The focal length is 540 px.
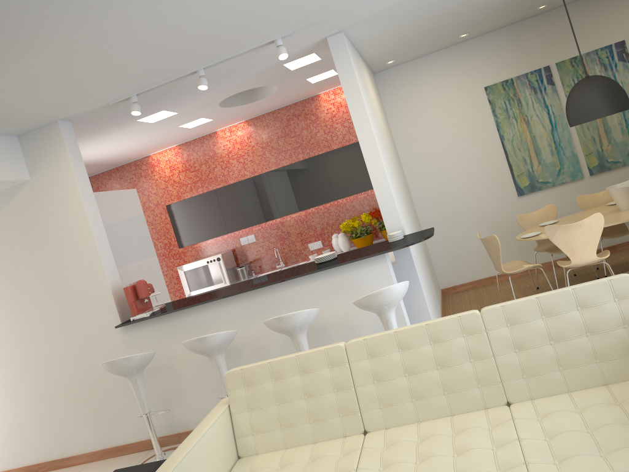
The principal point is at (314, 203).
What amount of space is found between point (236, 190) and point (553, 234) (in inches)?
167

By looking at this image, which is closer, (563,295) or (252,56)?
(563,295)

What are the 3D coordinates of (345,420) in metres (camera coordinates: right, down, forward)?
(0.17, 1.22, 3.06)

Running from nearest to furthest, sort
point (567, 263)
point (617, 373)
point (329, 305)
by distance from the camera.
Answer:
1. point (617, 373)
2. point (329, 305)
3. point (567, 263)

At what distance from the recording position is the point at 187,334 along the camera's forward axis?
4919 millimetres

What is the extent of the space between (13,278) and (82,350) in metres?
0.99

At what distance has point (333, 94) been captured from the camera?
7595 mm

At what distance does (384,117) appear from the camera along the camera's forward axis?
7.02 metres

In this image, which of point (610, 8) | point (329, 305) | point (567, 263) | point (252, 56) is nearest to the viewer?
point (329, 305)

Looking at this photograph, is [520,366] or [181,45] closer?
[520,366]

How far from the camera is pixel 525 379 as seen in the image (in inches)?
111

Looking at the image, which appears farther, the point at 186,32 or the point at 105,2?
the point at 186,32

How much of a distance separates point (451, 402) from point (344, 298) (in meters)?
1.75

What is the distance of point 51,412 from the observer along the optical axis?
5.31 meters

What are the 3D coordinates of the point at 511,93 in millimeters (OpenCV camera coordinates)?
(2562, -1428, 7055)

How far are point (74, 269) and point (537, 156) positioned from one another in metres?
5.63

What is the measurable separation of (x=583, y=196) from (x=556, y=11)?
240 cm

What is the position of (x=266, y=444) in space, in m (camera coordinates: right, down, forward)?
(-0.28, 1.40, 3.16)

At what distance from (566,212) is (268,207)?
393cm

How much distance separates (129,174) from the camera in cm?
839

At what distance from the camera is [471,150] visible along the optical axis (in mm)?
7238

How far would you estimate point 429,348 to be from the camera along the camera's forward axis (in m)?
3.00

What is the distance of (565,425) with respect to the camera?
248 cm
